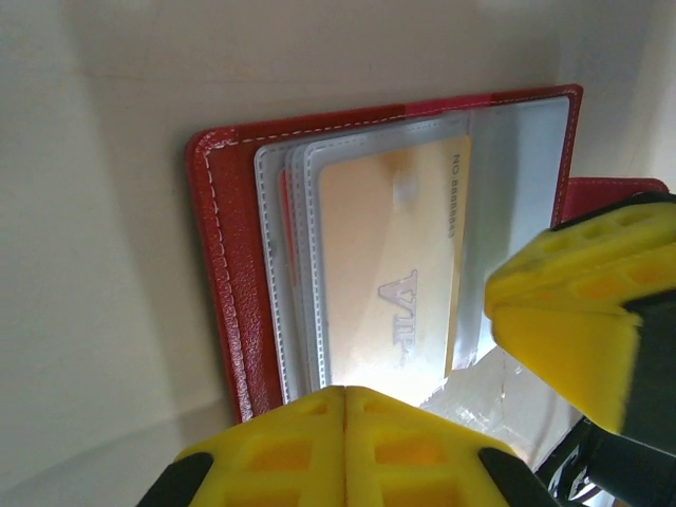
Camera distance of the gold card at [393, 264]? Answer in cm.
11.3
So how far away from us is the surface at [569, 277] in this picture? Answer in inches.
4.6
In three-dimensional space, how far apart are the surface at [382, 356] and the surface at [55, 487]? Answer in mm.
82
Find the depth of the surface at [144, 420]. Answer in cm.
8.9
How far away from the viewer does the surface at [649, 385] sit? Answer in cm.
9.7
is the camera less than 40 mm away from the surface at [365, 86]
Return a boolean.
False
